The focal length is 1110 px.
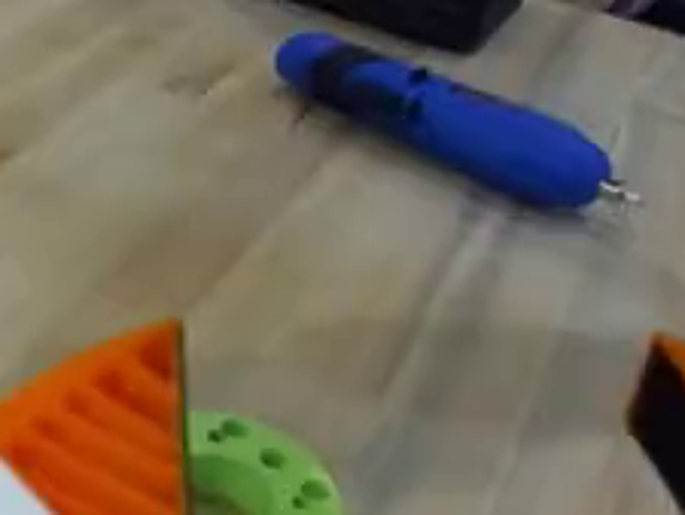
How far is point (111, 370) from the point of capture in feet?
0.551

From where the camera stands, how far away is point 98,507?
5.74 inches

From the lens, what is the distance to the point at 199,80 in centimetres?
68.9

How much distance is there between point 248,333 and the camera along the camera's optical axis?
481mm

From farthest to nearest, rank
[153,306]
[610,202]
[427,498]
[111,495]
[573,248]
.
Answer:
1. [610,202]
2. [573,248]
3. [153,306]
4. [427,498]
5. [111,495]

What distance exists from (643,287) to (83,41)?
1.206 ft

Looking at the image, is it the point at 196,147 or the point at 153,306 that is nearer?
the point at 153,306

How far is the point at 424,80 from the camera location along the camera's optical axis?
2.144 feet

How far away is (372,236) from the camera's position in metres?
0.572

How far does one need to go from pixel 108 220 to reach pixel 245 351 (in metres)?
0.113

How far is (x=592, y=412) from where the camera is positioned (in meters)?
0.489

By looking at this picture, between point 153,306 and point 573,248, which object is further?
point 573,248

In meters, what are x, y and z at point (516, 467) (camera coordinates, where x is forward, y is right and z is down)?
(0.446, 0.066, 0.082)

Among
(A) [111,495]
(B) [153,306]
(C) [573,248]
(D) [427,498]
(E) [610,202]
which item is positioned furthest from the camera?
(E) [610,202]

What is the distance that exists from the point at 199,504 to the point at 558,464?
0.506ft

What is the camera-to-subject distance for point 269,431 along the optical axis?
1.281ft

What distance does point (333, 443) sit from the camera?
432 millimetres

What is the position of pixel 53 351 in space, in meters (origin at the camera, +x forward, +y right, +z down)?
(0.437, -0.117, 0.038)

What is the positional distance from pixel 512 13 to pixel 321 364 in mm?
497

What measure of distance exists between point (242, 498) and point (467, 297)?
203 millimetres

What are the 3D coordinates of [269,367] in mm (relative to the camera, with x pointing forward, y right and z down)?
(463, -31, 46)

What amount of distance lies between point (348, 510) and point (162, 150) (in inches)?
10.58
